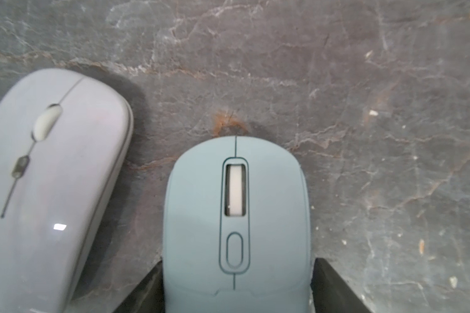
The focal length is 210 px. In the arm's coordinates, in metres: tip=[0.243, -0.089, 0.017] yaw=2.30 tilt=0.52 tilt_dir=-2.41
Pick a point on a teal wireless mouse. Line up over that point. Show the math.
Teal wireless mouse: at (236, 234)
Going straight down, the gripper lands at: (238, 274)
Gap right in the picture ≈ -0.001 m
Gap up in the picture ≈ 0.024 m
Picture right, in the arm's axes = (cos(yaw), sin(yaw)) = (cos(2.30), sin(2.30)) = (-0.666, 0.746)
Picture up, in the arm's axes = (-sin(yaw), cos(yaw)) = (-0.746, -0.666)
Move = gap right × picture right + gap up × picture up = -0.001 × (-0.666, 0.746) + 0.024 × (-0.746, -0.666) = (-0.017, -0.017) m
New position = tip + move = (0.243, -0.089) + (-0.017, -0.017) = (0.226, -0.106) m
Distance to move = √((-0.017)² + (-0.017)²) = 0.024 m
Already lined up (within 0.02 m)? 0.024 ≥ 0.02, so no
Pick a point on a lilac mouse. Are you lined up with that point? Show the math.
Lilac mouse: at (37, 196)
Going straight down, the gripper lands at: (238, 274)
Gap right in the picture ≈ -0.081 m
Gap up in the picture ≈ 0.034 m
Picture right, in the arm's axes = (cos(yaw), sin(yaw)) = (cos(2.30), sin(2.30)) = (-0.666, 0.746)
Picture up, in the arm's axes = (-sin(yaw), cos(yaw)) = (-0.746, -0.666)
Move = gap right × picture right + gap up × picture up = -0.081 × (-0.666, 0.746) + 0.034 × (-0.746, -0.666) = (0.029, -0.083) m
New position = tip + move = (0.243, -0.089) + (0.029, -0.083) = (0.272, -0.172) m
Distance to move = √(0.029² + (-0.083)²) = 0.088 m
Lined up (within 0.02 m)? 0.088 ≥ 0.02, so no
